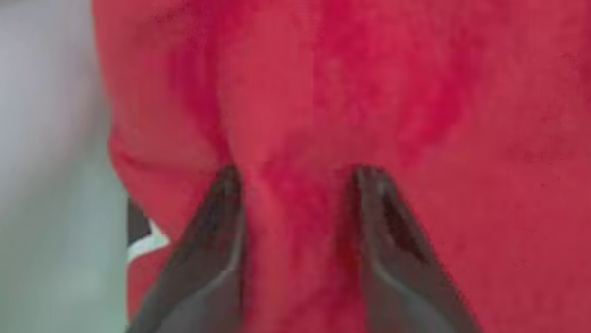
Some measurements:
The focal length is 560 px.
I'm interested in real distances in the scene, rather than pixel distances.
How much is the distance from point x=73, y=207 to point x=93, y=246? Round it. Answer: Around 1 cm.
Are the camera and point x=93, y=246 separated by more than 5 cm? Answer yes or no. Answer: Yes.
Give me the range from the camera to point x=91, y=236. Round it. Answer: Around 12 cm.
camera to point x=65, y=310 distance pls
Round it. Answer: Around 12 cm.
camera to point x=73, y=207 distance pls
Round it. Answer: Around 11 cm.
